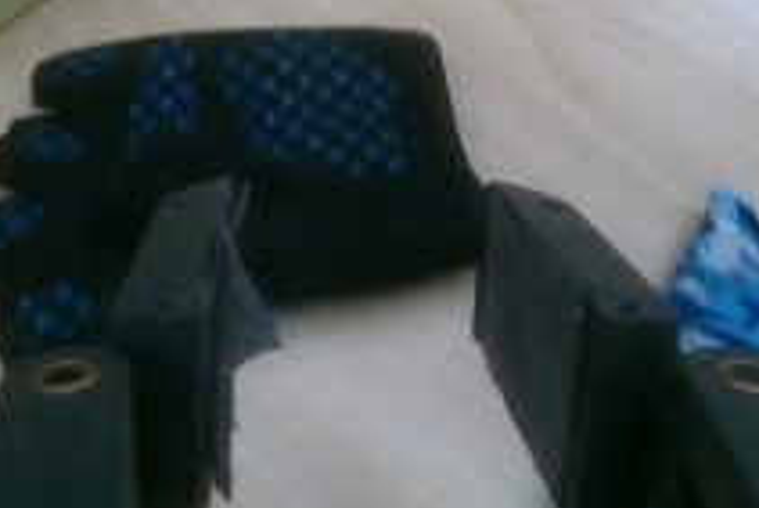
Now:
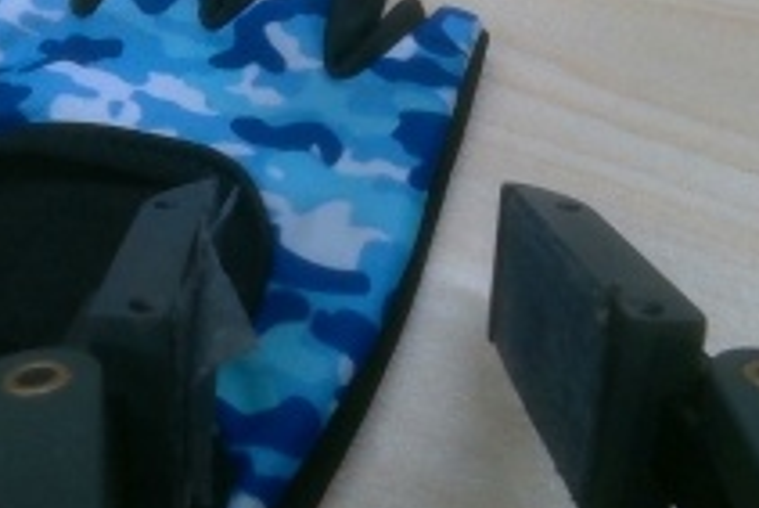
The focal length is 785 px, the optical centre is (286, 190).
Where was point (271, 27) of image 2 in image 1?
out of view
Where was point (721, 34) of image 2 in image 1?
out of view
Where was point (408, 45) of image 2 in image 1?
out of view
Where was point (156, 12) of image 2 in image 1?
out of view
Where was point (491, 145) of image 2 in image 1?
out of view
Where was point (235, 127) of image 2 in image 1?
out of view
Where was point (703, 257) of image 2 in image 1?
out of view
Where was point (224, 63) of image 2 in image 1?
out of view
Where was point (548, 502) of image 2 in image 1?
out of view
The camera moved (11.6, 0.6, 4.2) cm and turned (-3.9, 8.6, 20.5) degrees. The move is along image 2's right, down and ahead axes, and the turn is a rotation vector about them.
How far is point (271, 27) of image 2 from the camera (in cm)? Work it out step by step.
Same point in image 1: out of view, so can't triangulate
Estimated depth ≈ 13.4 cm
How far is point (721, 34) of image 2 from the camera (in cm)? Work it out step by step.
Same point in image 1: out of view, so can't triangulate
Estimated depth ≈ 14.1 cm
